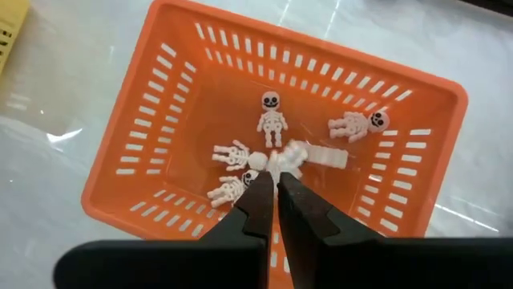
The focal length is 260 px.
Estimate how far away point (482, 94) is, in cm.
16.7
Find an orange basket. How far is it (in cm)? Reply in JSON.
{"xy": [169, 105], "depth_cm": 15.7}
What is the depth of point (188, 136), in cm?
17.6
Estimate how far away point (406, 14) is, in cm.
17.3
